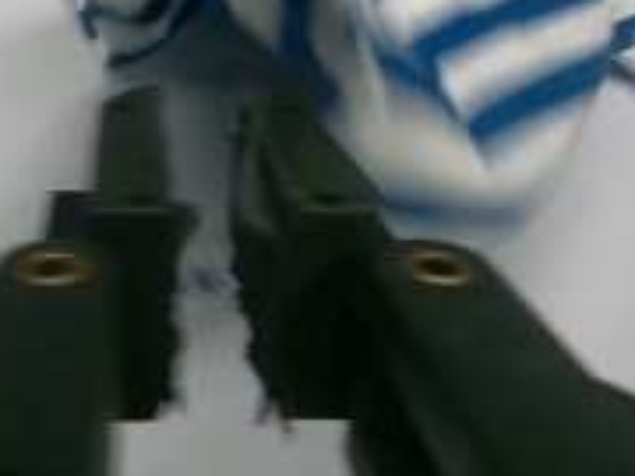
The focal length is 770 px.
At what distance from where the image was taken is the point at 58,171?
0.564 ft

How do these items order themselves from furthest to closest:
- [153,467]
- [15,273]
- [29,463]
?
1. [153,467]
2. [15,273]
3. [29,463]

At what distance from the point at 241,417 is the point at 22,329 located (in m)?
0.102

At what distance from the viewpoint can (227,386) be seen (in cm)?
16.4

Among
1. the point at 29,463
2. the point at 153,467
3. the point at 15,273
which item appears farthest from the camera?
the point at 153,467

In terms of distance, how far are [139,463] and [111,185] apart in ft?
0.268

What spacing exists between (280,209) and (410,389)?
28 mm

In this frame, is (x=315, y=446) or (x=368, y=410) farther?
(x=315, y=446)

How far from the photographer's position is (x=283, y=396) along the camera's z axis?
0.092 meters

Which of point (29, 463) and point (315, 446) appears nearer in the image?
point (29, 463)

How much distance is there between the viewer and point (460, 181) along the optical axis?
0.153 m

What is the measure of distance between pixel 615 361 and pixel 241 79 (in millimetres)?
112

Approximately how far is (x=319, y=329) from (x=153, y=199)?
24mm

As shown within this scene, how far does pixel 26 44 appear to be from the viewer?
18.4 cm

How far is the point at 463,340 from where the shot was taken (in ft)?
0.235

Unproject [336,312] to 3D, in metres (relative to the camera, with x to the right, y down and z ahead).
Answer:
(0.002, 0.008, 0.088)

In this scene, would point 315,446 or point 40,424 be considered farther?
point 315,446

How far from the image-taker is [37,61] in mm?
183

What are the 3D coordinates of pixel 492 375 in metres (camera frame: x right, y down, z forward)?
(0.013, 0.011, 0.067)

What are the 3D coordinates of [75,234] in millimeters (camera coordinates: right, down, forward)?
(-27, 0, 83)

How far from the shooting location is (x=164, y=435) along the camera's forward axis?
0.155 metres

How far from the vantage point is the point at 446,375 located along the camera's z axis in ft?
0.220
